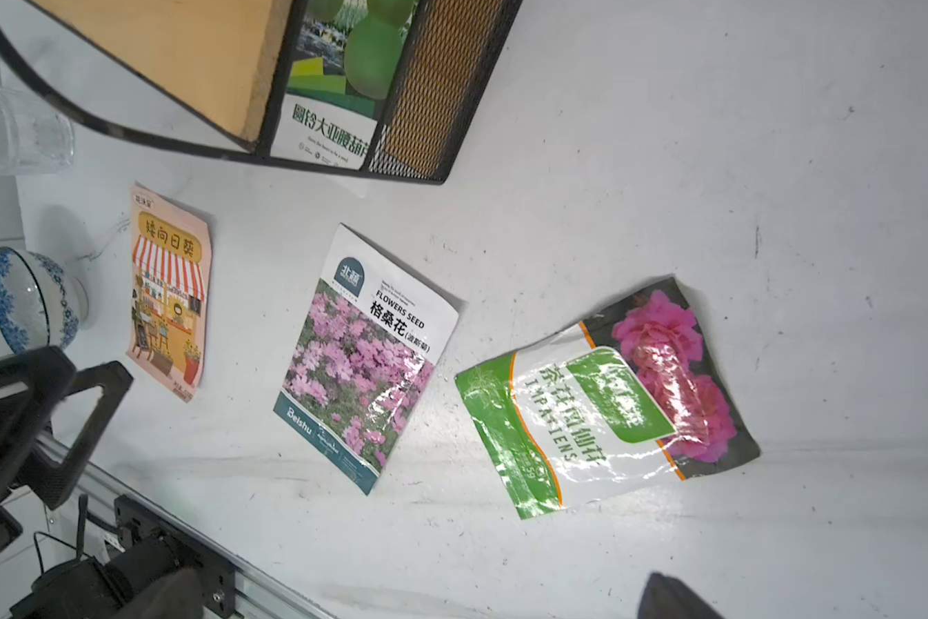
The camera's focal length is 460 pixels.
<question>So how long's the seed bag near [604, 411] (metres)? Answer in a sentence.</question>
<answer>End to end, the seed bag near [604, 411] spans about 0.145 m.</answer>
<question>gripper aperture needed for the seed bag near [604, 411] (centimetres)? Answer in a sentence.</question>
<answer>The seed bag near [604, 411] is approximately 10.0 cm in width.</answer>
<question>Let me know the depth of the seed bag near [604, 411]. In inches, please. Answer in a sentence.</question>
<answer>From the lens, the seed bag near [604, 411] is about 11.0 in away.</answer>
